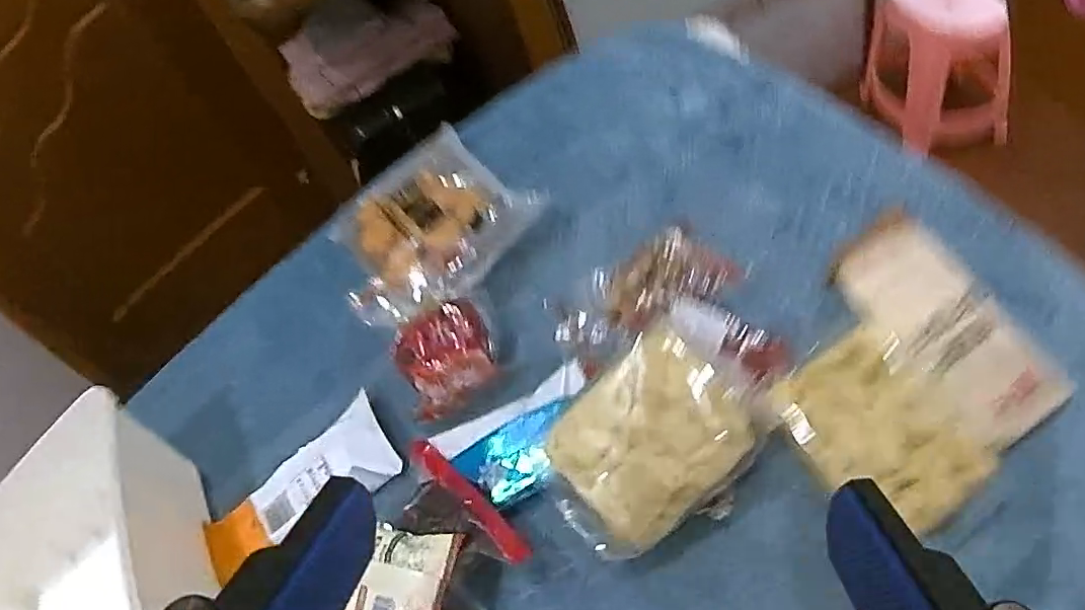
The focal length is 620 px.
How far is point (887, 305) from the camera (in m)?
0.26
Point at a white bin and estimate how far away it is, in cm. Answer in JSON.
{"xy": [82, 525], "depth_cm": 29.7}
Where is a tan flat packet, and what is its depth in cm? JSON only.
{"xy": [953, 332], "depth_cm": 24.3}
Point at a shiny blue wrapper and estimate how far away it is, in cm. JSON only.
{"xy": [513, 459], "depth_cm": 26.4}
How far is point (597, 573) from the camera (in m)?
0.24
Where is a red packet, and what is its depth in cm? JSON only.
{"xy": [452, 353], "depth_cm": 28.2}
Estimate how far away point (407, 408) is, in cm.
31.0
